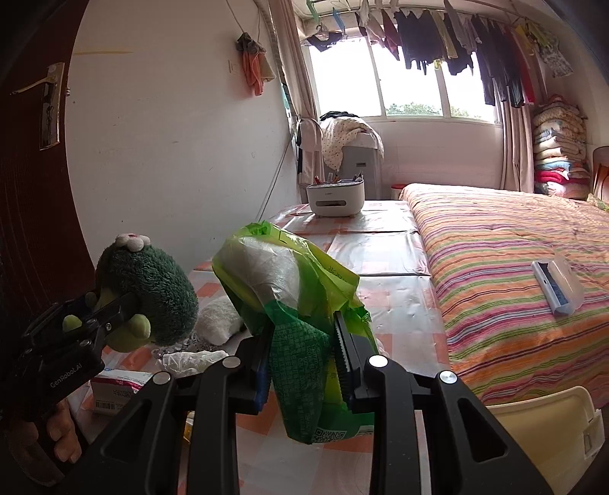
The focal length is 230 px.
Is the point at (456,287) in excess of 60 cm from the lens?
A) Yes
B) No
B

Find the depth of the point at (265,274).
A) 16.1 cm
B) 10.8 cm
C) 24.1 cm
B

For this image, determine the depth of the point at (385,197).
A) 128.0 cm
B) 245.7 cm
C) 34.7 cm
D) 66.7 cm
B

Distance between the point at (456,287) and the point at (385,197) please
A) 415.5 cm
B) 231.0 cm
B

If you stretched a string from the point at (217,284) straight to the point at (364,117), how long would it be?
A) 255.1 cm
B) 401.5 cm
A

